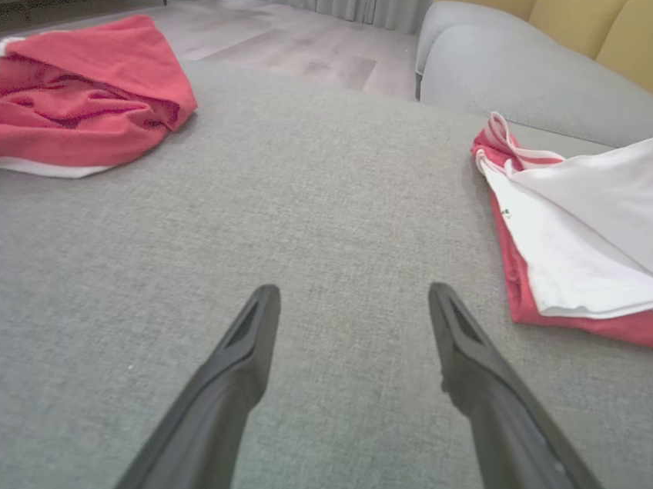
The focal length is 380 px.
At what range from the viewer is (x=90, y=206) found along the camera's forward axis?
0.672ft

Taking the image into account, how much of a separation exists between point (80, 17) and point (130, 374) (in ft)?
8.344

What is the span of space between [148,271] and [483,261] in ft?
0.550

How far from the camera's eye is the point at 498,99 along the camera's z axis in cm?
62.8

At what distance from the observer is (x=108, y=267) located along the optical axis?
0.176m

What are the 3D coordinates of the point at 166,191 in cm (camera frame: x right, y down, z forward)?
(-8.9, -2.9, 21.9)

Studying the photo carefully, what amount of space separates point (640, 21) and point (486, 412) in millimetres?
1657

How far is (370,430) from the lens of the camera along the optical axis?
0.441 feet

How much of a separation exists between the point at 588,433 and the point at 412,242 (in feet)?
0.384

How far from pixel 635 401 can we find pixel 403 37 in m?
3.427

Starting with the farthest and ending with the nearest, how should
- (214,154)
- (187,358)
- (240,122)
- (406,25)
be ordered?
1. (406,25)
2. (240,122)
3. (214,154)
4. (187,358)

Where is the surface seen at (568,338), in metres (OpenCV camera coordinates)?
(0.115, 0.045, 0.167)

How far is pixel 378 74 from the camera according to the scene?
201.2cm

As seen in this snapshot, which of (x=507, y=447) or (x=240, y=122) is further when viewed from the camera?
(x=240, y=122)

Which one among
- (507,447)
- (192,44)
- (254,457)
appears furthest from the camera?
(192,44)

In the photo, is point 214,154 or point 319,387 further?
point 214,154

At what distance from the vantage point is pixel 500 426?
6.3cm

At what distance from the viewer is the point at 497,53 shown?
2.918ft

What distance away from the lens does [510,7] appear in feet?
7.650

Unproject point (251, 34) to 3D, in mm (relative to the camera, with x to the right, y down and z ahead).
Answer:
(-431, -1218, 2277)

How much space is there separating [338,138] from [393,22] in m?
3.567

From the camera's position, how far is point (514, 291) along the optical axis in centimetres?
17.9

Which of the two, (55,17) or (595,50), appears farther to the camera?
(55,17)
